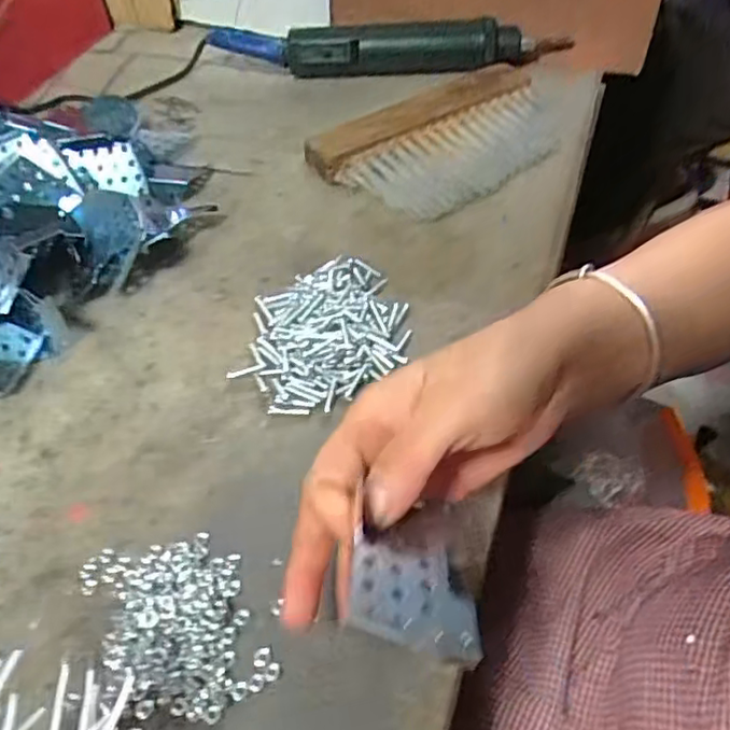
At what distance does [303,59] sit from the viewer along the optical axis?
2.002 feet

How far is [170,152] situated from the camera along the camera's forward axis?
558mm

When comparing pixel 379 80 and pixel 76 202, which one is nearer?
pixel 76 202

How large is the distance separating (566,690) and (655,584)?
9.5 cm

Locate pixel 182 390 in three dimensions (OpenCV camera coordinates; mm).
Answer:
(-107, 15, 403)

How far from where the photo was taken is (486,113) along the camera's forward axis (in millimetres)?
551

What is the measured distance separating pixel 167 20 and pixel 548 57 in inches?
15.21

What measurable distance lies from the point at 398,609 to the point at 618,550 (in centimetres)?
35.4

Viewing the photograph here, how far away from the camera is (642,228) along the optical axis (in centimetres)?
130.3

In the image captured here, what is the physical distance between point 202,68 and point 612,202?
0.66 meters

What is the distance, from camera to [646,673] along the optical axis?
39.4cm

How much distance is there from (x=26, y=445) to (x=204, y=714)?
18.3 cm

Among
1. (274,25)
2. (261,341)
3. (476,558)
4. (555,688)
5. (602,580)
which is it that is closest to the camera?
(476,558)

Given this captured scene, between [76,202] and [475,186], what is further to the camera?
[475,186]

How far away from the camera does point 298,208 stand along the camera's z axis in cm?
51.5

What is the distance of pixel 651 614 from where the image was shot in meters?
0.42

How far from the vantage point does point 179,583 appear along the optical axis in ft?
1.04

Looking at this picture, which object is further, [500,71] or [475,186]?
[500,71]

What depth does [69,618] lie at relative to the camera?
0.32 m

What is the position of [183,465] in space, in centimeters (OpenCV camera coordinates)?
(-9.7, 5.4, 36.8)

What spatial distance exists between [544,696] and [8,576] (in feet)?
1.12

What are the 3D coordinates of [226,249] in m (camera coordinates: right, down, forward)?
(-0.097, -0.081, 0.485)

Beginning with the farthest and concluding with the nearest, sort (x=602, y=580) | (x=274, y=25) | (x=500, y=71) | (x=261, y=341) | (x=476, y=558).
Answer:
1. (x=274, y=25)
2. (x=500, y=71)
3. (x=602, y=580)
4. (x=261, y=341)
5. (x=476, y=558)
